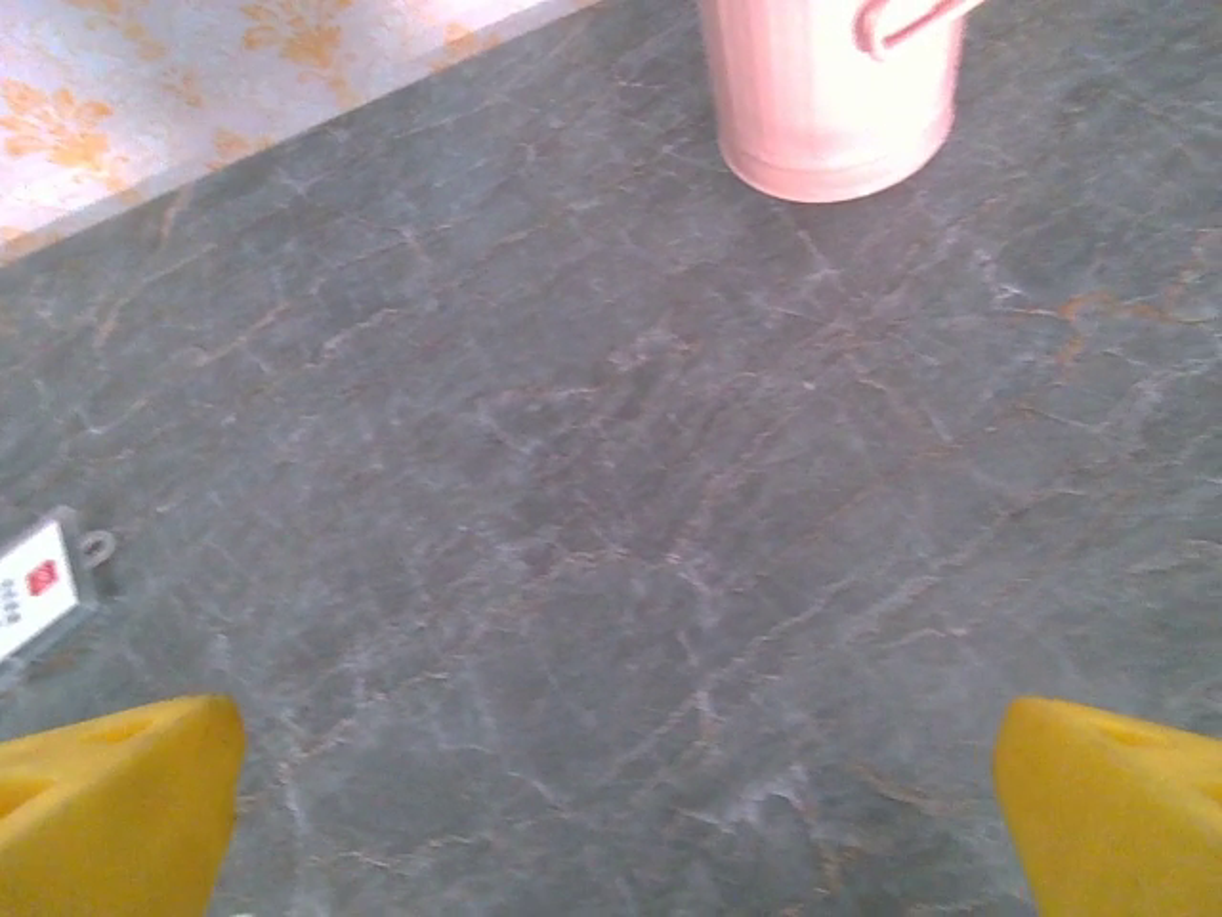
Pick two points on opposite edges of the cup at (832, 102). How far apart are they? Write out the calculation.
Actual size: about 8.7 cm
Edges: (715, 102), (953, 102)
Size in the image = 953 - 715 = 238 px
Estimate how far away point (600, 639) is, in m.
0.237
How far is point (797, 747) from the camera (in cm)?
20.8
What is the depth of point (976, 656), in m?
0.206
